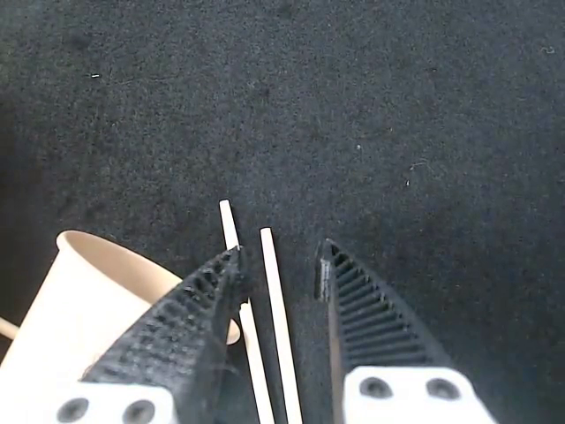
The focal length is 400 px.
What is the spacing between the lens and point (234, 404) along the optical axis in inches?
6.82

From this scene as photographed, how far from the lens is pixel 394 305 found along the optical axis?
0.103 metres

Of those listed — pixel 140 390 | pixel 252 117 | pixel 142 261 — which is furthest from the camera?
pixel 252 117

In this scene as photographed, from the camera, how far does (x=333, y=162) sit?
191mm

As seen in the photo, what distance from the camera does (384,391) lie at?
0.079 m

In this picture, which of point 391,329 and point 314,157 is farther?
point 314,157

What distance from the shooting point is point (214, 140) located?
0.656 feet

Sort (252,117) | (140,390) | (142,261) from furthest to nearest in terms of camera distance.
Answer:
1. (252,117)
2. (142,261)
3. (140,390)

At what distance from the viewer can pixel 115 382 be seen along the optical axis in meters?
0.081

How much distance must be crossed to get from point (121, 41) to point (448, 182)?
0.603ft

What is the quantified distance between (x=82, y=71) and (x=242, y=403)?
18.7 cm

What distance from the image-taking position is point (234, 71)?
8.15 inches

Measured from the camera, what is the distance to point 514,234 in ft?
0.577

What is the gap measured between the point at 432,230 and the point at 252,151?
91 mm

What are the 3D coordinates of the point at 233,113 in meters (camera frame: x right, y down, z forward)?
(-0.022, -0.047, 0.202)

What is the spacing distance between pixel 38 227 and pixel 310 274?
0.446ft

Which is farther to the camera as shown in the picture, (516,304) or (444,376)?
(516,304)

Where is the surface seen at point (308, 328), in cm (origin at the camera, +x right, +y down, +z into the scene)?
(1.4, 5.4, 17.7)

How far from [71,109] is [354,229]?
0.521 ft

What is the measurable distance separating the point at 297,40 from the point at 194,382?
176 mm

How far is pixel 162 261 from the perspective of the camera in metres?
0.190

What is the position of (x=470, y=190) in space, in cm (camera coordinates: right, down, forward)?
(8.7, -0.7, 18.2)

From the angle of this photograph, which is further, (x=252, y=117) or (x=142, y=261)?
(x=252, y=117)
